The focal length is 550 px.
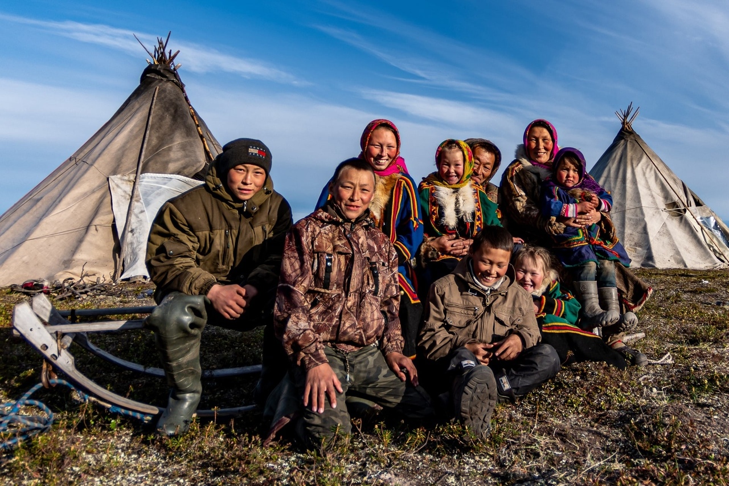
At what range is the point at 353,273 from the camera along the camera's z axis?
10.6 feet

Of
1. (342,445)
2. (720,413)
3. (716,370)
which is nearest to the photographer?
(342,445)

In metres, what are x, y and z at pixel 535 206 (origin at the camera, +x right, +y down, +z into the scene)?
(1.45, -0.31, 4.67)

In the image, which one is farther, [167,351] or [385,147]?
[385,147]

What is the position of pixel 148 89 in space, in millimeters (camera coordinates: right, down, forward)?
(-4131, -2928, 10477)

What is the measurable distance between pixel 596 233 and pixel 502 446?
244 centimetres

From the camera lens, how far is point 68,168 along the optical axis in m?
9.89

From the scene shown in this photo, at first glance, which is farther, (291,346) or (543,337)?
(543,337)

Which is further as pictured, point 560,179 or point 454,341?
point 560,179

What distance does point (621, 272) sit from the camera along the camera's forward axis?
474 cm

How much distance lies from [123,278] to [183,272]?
6226 millimetres

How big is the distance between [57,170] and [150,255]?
8182 mm

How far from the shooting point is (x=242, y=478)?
2668mm

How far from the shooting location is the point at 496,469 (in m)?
2.78

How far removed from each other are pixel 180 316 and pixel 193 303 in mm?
105

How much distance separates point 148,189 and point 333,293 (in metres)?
7.21

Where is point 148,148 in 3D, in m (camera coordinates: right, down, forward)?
(-3.83, -1.68, 9.72)

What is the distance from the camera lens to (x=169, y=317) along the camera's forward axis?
9.55 feet

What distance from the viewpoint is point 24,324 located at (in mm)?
2932

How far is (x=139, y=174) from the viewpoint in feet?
30.8

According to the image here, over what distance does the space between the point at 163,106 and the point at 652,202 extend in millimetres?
11240

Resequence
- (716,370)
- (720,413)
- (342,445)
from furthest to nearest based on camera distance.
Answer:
(716,370) > (720,413) > (342,445)

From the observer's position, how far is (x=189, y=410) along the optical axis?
309cm
